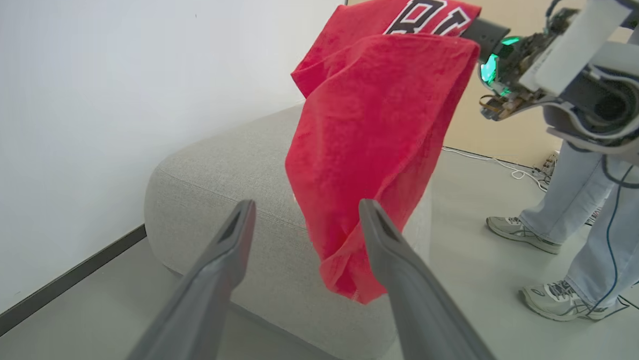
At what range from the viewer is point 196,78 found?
0.740 metres

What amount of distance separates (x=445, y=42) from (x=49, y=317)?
33.35 inches

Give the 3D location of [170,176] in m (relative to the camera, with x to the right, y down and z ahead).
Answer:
(-0.281, -0.007, 0.485)

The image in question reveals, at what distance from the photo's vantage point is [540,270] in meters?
0.892

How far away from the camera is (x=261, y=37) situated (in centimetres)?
94.7

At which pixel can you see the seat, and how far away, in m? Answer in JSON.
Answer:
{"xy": [227, 166], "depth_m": 0.487}

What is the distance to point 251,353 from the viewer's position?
54.6 cm

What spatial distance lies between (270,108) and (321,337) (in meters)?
0.972

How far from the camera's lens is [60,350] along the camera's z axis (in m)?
0.478

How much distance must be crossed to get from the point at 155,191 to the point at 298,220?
29.7 cm

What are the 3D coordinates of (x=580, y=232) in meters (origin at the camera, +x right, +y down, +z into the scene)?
(1.136, 0.229, 1.121)

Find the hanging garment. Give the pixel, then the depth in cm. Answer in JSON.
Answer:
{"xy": [372, 145], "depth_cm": 17.8}

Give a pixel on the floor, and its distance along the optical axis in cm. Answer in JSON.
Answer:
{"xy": [470, 192], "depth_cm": 131.4}

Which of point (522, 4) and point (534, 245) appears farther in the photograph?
point (522, 4)

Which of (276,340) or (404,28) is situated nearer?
(404,28)

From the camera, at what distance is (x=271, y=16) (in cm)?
95.6

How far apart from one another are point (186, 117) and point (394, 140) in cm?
75.8

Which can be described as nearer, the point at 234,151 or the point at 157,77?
the point at 234,151

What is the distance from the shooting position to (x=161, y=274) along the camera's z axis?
2.187ft

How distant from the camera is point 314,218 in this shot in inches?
7.91
